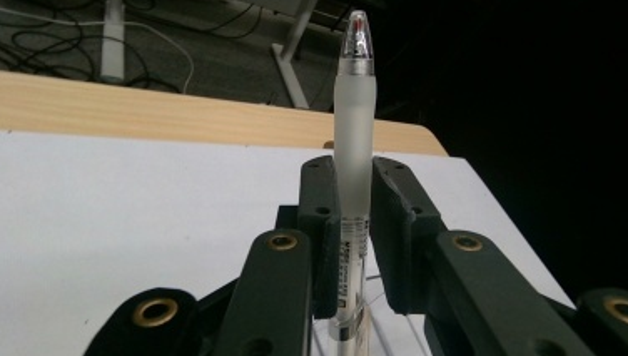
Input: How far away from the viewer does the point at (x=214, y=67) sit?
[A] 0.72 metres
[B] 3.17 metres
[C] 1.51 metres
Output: [C] 1.51 metres
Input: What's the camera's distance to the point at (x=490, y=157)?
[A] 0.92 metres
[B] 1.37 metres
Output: [A] 0.92 metres
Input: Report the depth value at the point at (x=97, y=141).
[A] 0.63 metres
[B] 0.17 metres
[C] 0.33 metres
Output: [C] 0.33 metres
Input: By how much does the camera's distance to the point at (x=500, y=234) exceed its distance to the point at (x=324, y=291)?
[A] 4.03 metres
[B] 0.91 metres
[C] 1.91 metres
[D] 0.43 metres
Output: [D] 0.43 metres
